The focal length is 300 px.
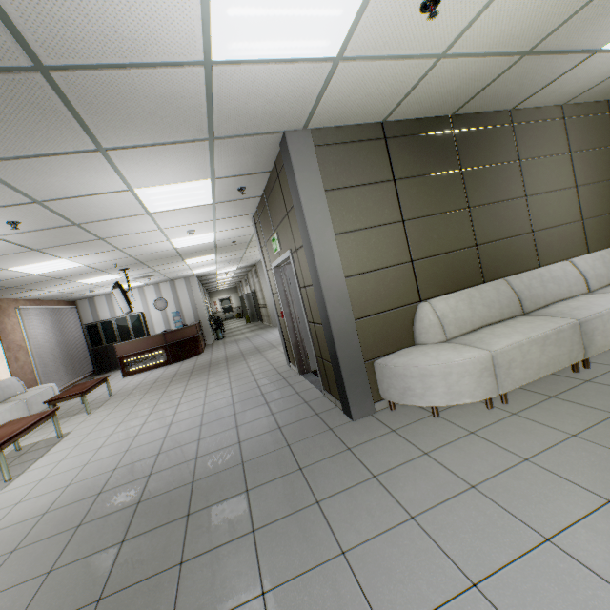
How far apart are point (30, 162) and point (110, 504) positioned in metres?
3.30

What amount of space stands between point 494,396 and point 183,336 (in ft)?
33.7

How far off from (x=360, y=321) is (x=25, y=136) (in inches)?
135

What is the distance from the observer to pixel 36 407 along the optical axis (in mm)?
7453

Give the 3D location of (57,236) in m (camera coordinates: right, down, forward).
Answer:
(-3.90, -1.07, 4.81)

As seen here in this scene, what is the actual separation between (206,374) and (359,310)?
5.72m

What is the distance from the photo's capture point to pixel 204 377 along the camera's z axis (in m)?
7.55

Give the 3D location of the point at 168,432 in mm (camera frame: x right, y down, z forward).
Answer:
(-2023, 1882, 4512)

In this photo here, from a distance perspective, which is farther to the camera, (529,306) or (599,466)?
(529,306)

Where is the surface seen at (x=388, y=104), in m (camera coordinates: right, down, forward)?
(0.89, -2.13, 3.24)

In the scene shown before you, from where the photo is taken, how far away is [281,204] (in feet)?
13.7

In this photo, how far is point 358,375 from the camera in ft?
11.5

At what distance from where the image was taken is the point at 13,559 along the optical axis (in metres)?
2.52

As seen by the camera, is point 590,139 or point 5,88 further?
point 590,139

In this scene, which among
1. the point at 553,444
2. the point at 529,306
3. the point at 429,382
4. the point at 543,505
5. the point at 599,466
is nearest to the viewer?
the point at 543,505

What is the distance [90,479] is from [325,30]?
500 centimetres

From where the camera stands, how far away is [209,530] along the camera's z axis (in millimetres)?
2311

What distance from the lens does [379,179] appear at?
3.61 meters

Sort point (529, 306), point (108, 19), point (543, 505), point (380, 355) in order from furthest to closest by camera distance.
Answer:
point (529, 306)
point (380, 355)
point (543, 505)
point (108, 19)

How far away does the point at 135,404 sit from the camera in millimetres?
6570

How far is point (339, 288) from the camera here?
3.44 metres

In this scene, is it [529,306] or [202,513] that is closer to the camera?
[202,513]

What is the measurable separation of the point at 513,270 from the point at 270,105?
3700 millimetres
